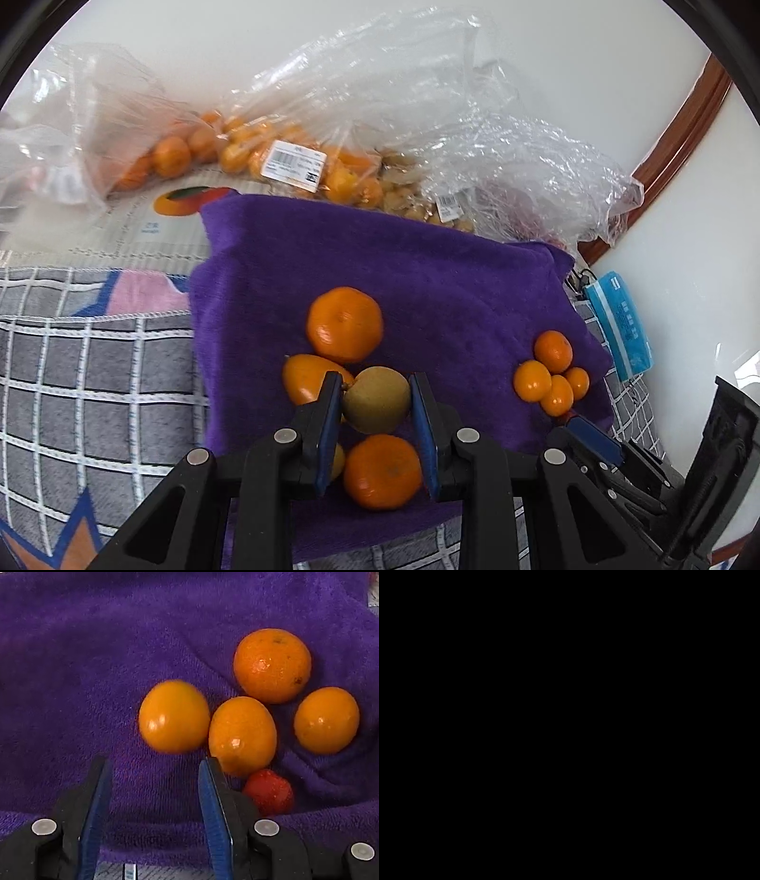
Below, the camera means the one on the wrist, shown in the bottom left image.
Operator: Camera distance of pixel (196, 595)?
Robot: Maybe 8.8 in.
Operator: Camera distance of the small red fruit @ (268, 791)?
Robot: Maybe 5.0 in.
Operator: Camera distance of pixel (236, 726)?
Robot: Maybe 5.4 in.
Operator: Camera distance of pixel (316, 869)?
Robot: Maybe 2.9 in.
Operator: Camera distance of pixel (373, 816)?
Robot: Maybe 4.1 in.
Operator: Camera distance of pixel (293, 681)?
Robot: Maybe 6.0 in.
